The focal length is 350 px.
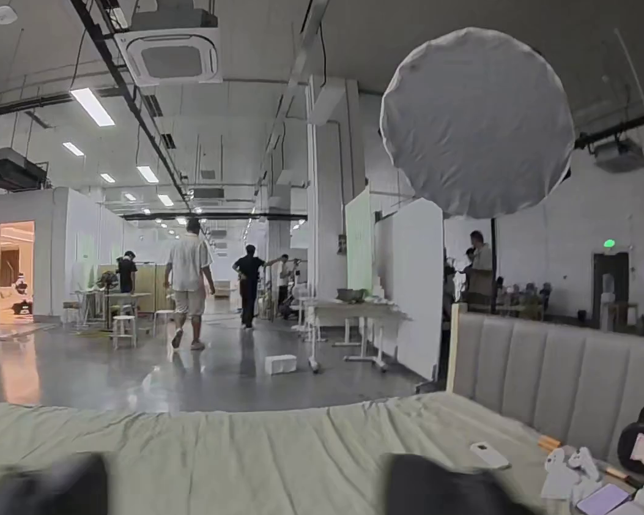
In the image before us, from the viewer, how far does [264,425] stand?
1.040 m

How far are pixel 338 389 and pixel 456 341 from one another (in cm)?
179.5

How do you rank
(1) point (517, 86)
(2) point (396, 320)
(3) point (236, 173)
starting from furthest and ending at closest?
(3) point (236, 173) > (2) point (396, 320) > (1) point (517, 86)

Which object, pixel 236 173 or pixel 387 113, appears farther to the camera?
pixel 236 173

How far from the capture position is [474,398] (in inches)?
49.87

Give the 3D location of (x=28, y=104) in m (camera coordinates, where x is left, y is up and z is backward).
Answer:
(4.217, 2.545, -3.667)

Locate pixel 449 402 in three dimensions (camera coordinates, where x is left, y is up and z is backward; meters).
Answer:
(-0.541, -0.561, -1.291)

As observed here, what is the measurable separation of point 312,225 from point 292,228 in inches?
68.62

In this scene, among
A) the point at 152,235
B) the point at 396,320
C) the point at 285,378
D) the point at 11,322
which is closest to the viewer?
the point at 285,378

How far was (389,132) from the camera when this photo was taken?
1.477 m

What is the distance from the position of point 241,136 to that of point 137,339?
6037 millimetres

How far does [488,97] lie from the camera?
48.07 inches

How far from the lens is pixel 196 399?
2545mm

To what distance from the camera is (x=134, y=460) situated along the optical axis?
2.292 feet

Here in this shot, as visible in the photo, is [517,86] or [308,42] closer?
[517,86]

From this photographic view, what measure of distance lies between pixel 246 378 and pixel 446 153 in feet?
9.034

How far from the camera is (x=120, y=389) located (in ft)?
8.454

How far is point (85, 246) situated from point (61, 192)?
136.8cm

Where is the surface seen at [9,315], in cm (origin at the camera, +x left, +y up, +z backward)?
(654.0, -107.4, -523.2)

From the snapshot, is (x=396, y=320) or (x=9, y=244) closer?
(x=396, y=320)

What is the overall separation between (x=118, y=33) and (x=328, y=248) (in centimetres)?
498.1

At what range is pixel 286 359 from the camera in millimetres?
3528

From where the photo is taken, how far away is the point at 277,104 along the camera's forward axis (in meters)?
7.612
